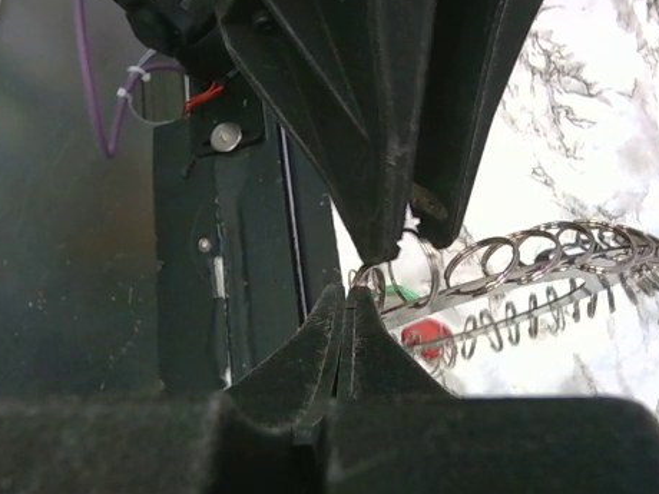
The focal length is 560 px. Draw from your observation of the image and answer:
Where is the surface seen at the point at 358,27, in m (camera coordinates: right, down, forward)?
(0.007, -0.052, 0.132)

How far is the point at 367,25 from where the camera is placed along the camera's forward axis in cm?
13.0

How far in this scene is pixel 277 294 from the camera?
45.9cm

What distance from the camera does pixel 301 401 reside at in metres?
0.078

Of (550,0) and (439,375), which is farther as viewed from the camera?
(550,0)

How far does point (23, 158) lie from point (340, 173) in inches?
21.48

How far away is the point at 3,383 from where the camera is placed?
51.6 centimetres

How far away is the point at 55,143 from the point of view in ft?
1.925

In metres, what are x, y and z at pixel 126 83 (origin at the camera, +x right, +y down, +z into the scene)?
(-0.205, -0.166, 0.578)

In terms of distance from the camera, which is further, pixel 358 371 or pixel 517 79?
pixel 517 79

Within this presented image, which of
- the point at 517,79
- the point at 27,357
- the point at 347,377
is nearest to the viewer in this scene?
the point at 347,377

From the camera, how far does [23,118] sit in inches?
24.08

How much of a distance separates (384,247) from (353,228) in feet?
0.039

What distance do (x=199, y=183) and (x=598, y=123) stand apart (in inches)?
13.38

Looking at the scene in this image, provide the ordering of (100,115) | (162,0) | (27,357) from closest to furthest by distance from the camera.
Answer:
1. (162,0)
2. (27,357)
3. (100,115)

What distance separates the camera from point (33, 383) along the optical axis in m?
0.506

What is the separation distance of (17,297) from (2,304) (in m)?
0.017

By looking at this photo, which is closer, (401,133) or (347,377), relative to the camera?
(347,377)

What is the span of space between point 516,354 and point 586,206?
12.0 centimetres

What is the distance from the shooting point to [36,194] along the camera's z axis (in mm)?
573

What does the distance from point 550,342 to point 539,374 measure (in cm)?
2.3

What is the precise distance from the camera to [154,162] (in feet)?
1.765

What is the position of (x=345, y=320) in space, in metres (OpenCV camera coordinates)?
(0.004, 0.015, 0.117)
